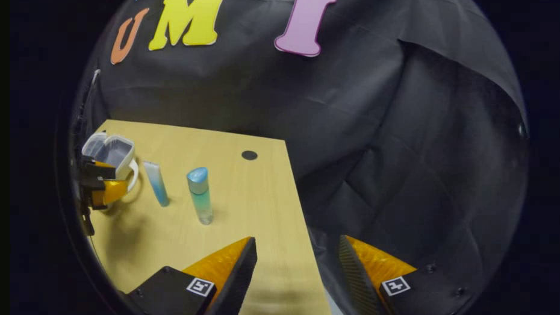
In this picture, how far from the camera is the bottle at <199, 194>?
Approximately 35.0 centimetres.
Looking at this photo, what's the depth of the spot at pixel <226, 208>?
About 47.5 centimetres.
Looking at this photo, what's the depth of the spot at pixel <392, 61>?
Close to 65.9 centimetres.
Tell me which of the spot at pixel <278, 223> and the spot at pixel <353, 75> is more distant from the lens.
The spot at pixel <353, 75>, I'd say.
